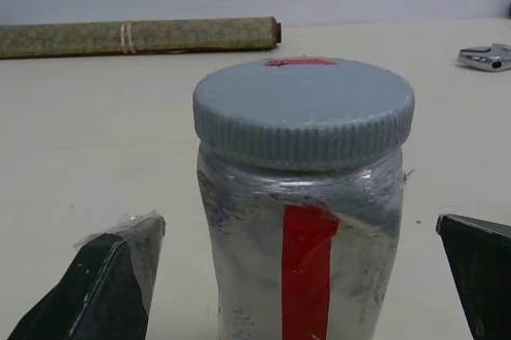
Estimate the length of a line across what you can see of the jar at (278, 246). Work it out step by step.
Physical span ≈ 4.3 cm
Edges: (212, 246), (396, 246)
Span in the image = 396 − 212 = 184 px
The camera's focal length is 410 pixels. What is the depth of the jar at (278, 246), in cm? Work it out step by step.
Depth = focal length × physical span / span in the image = 410 × 4.3 / 184 = 9.6 cm
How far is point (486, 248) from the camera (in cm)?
7.9
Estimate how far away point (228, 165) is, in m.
0.080
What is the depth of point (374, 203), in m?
0.081
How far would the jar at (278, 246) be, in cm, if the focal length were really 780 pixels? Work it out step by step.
Depth = focal length × physical span / span in the image = 780 × 4.3 / 184 = 18.2 cm
